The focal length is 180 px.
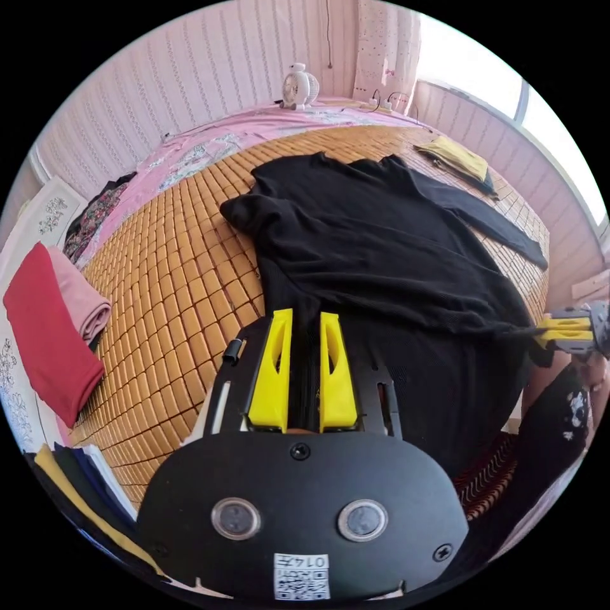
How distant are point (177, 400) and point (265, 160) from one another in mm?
467

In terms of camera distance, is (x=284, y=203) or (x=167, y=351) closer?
(x=167, y=351)

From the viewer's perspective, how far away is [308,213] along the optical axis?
0.23 meters

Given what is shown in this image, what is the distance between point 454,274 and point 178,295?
0.37 meters

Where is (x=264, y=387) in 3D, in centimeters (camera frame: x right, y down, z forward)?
(-1.9, 3.3, 7.1)

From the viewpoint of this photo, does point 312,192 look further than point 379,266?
Yes

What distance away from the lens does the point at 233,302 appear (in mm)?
196

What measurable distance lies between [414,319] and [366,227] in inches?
5.28

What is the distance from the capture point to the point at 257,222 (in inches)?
8.29

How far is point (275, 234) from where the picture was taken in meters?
0.21

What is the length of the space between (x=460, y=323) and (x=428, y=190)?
0.26 meters

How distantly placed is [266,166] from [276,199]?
0.14 meters

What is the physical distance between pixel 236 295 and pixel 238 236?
9.4 cm

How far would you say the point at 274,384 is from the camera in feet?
0.24

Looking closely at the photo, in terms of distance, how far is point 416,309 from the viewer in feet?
0.57

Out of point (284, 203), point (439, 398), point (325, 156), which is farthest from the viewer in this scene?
point (325, 156)

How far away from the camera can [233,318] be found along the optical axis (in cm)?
18.9

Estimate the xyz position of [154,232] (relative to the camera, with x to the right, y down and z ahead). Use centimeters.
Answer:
(-29.8, -15.2, 25.2)

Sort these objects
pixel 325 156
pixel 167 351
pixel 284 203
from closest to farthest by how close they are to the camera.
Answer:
pixel 167 351, pixel 284 203, pixel 325 156

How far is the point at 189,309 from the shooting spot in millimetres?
193

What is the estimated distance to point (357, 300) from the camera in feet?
0.59

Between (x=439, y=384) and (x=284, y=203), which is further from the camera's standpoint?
(x=284, y=203)

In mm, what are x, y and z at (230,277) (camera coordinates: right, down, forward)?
(-95, -41, 207)
